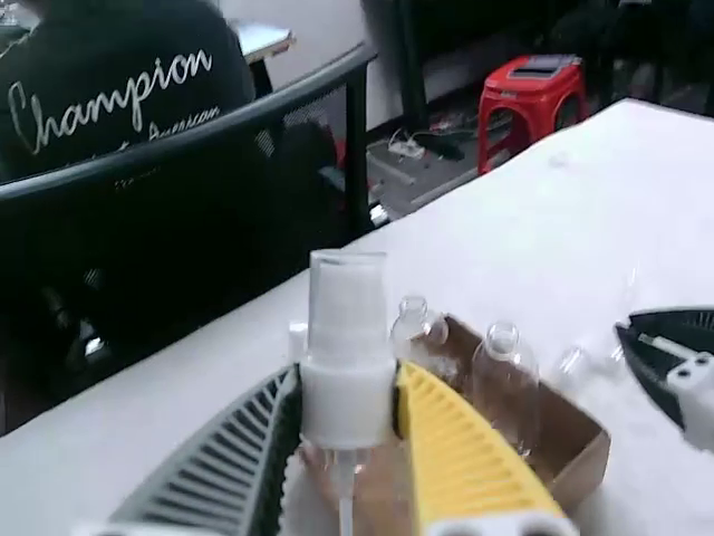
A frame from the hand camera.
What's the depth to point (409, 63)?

236.3 centimeters

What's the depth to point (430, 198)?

211.4 centimeters

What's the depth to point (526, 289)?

48.3 centimeters

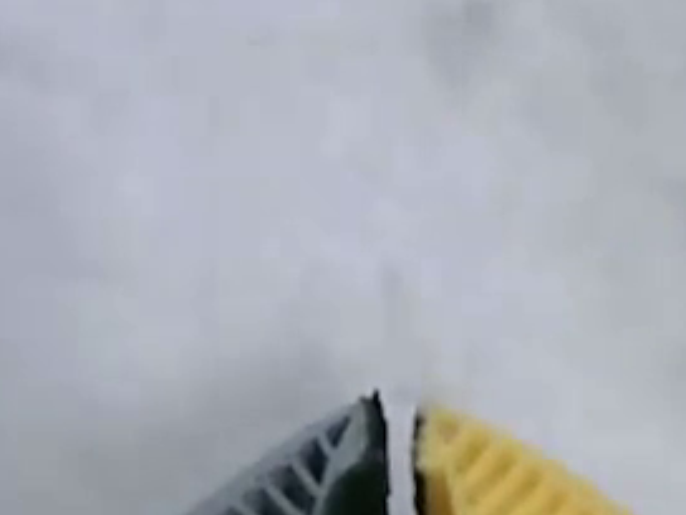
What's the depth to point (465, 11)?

17.8 centimeters

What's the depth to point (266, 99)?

18.3 centimeters

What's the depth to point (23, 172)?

19.0 centimeters

